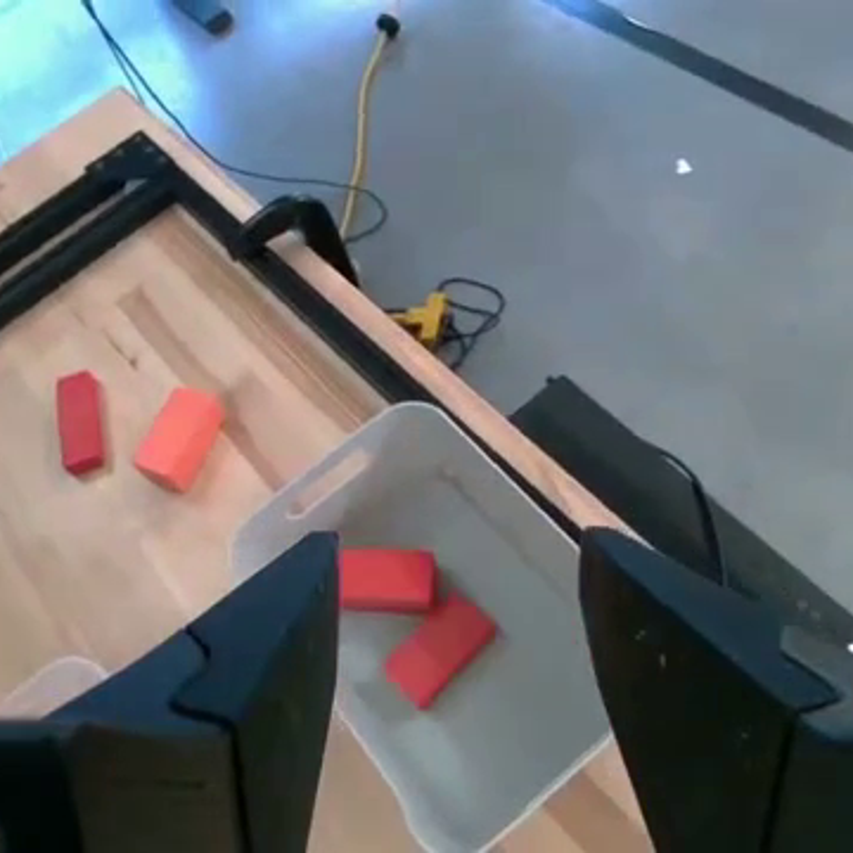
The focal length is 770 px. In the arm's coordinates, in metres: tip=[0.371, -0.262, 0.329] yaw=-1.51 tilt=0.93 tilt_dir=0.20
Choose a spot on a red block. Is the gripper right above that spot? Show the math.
Red block: at (458, 629)
Where the gripper would land: (543, 809)
Error right in the picture ≈ -0.037 m
Error up in the picture ≈ 0.088 m
Picture right, in the arm's axes = (cos(yaw), sin(yaw)) = (cos(-1.51), sin(-1.51)) = (0.061, -0.998)
Picture up, in the arm's axes = (-sin(yaw), cos(yaw)) = (0.998, 0.061)
Move = error right × picture right + error up × picture up = -0.037 × (0.061, -0.998) + 0.088 × (0.998, 0.061) = (0.086, 0.042) m
Target = tip + move = (0.371, -0.262) + (0.086, 0.042) = (0.457, -0.220) m
Distance to move = √(0.086² + 0.042²) = 0.096 m
Lined up (within 0.02 m)? 0.096 ≥ 0.02, so no
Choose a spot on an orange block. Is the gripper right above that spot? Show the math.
Orange block: at (188, 422)
Where the gripper would land: (543, 809)
Error right in the picture ≈ -0.206 m
Error up in the picture ≈ 0.229 m
Picture right, in the arm's axes = (cos(yaw), sin(yaw)) = (cos(-1.51), sin(-1.51)) = (0.061, -0.998)
Picture up, in the arm's axes = (-sin(yaw), cos(yaw)) = (0.998, 0.061)
Move = error right × picture right + error up × picture up = -0.206 × (0.061, -0.998) + 0.229 × (0.998, 0.061) = (0.216, 0.220) m
Target = tip + move = (0.371, -0.262) + (0.216, 0.220) = (0.587, -0.042) m
Distance to move = √(0.216² + 0.220²) = 0.308 m
Lined up (within 0.02 m)? 0.308 ≥ 0.02, so no
